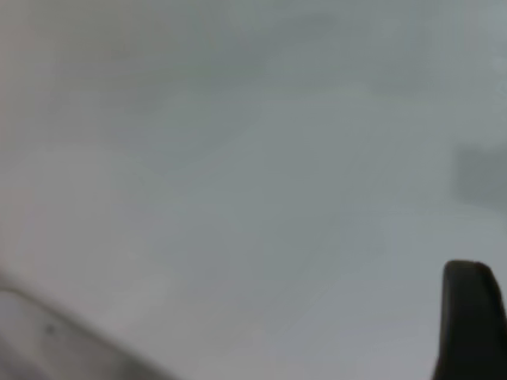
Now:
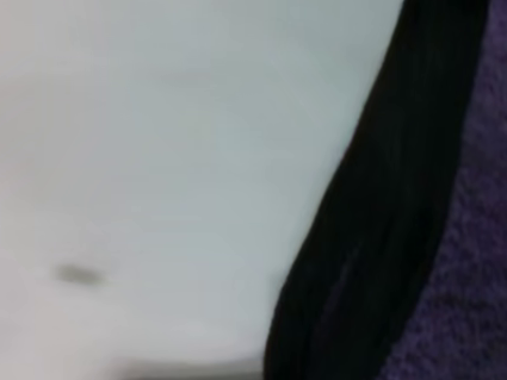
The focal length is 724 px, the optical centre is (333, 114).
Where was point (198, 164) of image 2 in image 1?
out of view
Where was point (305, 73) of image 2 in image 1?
out of view
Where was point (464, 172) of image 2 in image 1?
out of view
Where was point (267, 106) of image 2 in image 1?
out of view
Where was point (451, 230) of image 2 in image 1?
out of view
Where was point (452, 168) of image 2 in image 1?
out of view
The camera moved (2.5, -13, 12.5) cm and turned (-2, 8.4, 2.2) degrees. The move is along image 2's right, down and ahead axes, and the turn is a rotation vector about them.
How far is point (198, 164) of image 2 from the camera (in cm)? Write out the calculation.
Match in image 1: out of view, so can't triangulate
Depth ≈ 13.7 cm
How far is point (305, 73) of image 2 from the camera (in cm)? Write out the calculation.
Match in image 1: out of view, so can't triangulate
Depth ≈ 13.1 cm
